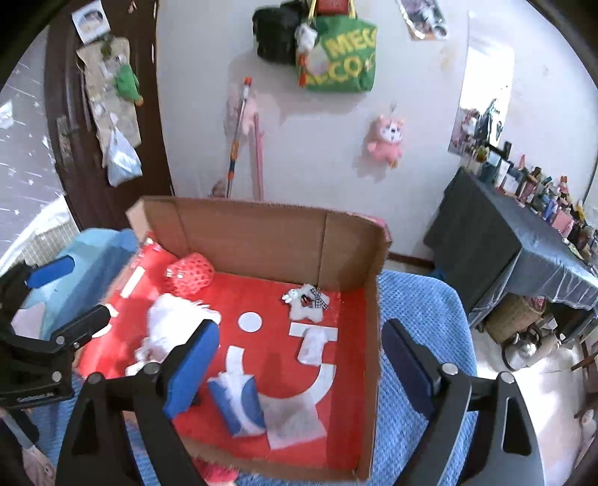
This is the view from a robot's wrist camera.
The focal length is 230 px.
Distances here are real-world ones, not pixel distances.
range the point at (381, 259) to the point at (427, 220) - 1187 mm
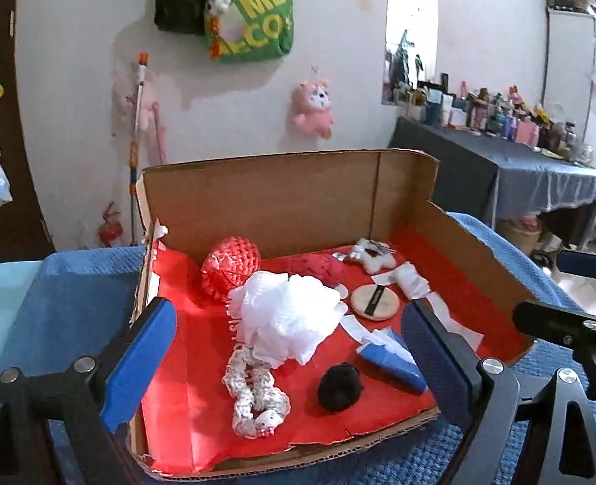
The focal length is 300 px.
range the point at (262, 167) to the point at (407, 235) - 237 mm
